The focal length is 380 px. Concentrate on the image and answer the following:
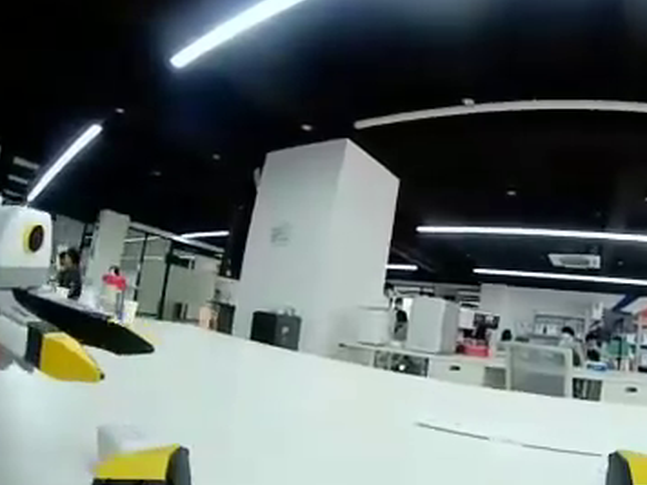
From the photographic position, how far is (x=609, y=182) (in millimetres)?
3183

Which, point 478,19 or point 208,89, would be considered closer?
point 478,19

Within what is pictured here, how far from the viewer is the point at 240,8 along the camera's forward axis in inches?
93.19

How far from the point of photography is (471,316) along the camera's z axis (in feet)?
16.527

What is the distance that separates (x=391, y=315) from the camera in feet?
9.955

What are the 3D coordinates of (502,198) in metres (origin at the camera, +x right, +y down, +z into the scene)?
(2.129, -0.573, 4.261)

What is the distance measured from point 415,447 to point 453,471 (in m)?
0.089

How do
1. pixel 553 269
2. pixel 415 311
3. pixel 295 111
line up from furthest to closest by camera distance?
pixel 553 269
pixel 295 111
pixel 415 311

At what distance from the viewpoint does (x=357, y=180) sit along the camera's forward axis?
3729 mm

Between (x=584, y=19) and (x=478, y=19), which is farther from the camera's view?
(x=478, y=19)

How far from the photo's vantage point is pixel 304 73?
3053mm

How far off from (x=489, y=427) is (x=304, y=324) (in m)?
2.830

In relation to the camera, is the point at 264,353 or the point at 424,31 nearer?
the point at 264,353

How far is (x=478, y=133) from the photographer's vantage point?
327.1cm

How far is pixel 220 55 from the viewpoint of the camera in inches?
115.92

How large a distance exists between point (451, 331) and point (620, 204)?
2.812 meters

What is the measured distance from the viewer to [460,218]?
5.068 m

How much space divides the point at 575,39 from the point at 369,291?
2.969 meters

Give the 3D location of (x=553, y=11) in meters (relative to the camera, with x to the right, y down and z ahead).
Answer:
(1.328, -1.536, 1.781)

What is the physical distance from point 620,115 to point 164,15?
3.710 m

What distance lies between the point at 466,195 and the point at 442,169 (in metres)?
0.629

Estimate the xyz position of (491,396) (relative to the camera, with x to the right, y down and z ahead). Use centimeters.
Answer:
(42.5, 39.6, 85.9)

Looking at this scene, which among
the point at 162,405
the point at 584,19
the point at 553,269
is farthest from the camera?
the point at 553,269
